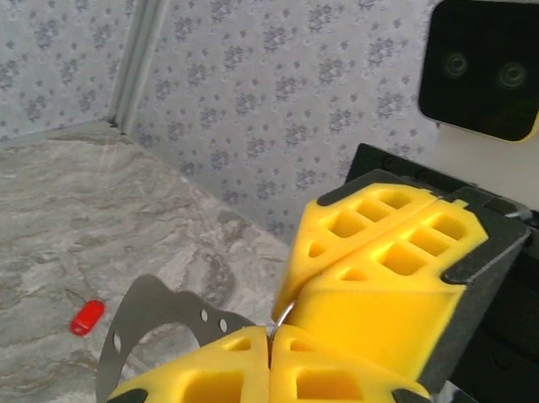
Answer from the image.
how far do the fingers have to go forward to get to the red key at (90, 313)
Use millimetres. 268 mm
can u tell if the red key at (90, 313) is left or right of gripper Left
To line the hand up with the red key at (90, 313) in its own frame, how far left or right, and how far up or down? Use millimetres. 196 mm to the left / 226 mm down
